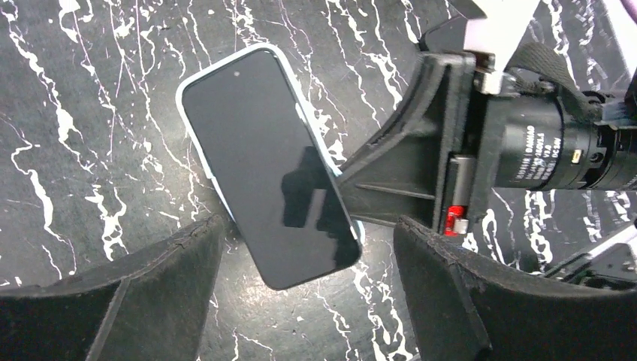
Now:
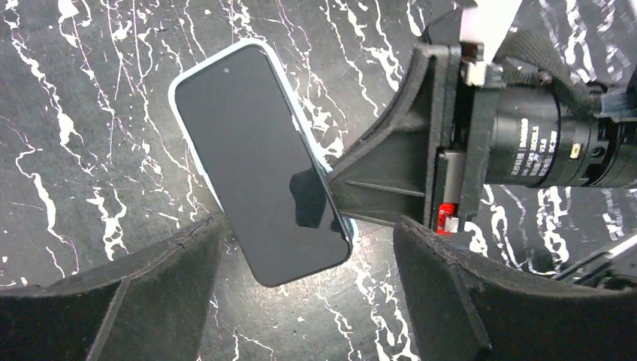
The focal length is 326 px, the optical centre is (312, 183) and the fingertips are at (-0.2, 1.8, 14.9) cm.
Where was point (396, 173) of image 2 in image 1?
[406, 176]
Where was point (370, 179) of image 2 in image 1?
[380, 182]
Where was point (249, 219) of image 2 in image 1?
[257, 221]
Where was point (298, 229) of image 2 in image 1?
[308, 231]
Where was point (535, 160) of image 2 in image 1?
[539, 165]
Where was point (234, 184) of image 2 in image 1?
[242, 185]
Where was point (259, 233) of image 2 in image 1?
[269, 232]
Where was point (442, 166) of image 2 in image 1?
[453, 170]
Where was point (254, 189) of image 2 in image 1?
[265, 189]
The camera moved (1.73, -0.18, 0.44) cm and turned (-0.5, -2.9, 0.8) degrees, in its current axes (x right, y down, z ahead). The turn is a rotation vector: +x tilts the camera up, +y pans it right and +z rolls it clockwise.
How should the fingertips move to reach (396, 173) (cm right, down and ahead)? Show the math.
In image 1: (406, 176)
Lens distortion: small
With the camera's turn undone = (406, 176) rotated by (0.5, 2.9, -0.8) degrees = (424, 172)
Shift in x = 424 − 396 = 28 px
Pixels from centre = 424 − 312 = 112 px
Depth = (focal length × move right − pixels from centre × move ahead) ÷ shift = (326 × 1.73 − 112 × 0.44) ÷ 28 = (563.98 − 49.28) ÷ 28 = 514.7 ÷ 28 = 18.4 cm
Right of the camera = (x − centre x) × depth ÷ focal length = (396 − 312) × 18.4 ÷ 326 = 4.7 cm
Down from the camera = (y − centre y) × depth ÷ focal length = (173 − 183) × 18.4 ÷ 326 = -0.6 cm
Offset = (right, down, depth) − fingertips = (4.7, -0.6, 18.4) − (-0.2, 1.8, 14.9) = (4.9, -2.4, 3.5) cm
Between the fingers? no
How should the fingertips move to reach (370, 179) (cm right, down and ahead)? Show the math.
In image 1: (380, 182)
Lens distortion: small
With the camera's turn undone = (380, 182) rotated by (0.5, 2.9, -0.8) degrees = (397, 178)
Shift in x = 397 − 370 = 27 px
Pixels from centre = 397 − 312 = 85 px
Depth = (focal length × move right − pixels from centre × move ahead) ÷ shift = (326 × 1.73 − 85 × 0.44) ÷ 27 = (563.98 − 37.4) ÷ 27 = 526.58 ÷ 27 = 19.5 cm
Right of the camera = (x − centre x) × depth ÷ focal length = (370 − 312) × 19.5 ÷ 326 = 3.5 cm
Down from the camera = (y − centre y) × depth ÷ focal length = (179 − 183) × 19.5 ÷ 326 = -0.2 cm
Offset = (right, down, depth) − fingertips = (3.5, -0.2, 19.5) − (-0.2, 1.8, 14.9) = (3.7, -2.0, 4.6) cm
Between the fingers? no
